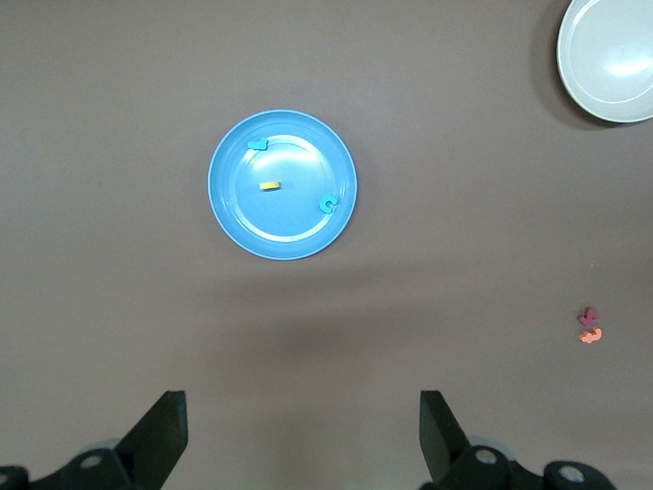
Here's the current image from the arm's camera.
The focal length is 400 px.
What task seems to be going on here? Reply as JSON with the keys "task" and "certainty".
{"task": "possibly moving small colourful pieces onto or off a plate", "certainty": "low"}
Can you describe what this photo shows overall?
The camera looks down on a plain grey-brown surface with a round plate holding a few small colourful pieces. Two more small pieces lie together on the surface to the right, and part of a pale dish shows in the top right corner. Two dark gripper fingers reach in from the bottom edge.
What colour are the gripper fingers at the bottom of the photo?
Black
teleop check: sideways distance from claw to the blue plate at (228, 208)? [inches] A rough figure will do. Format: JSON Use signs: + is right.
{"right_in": -5}
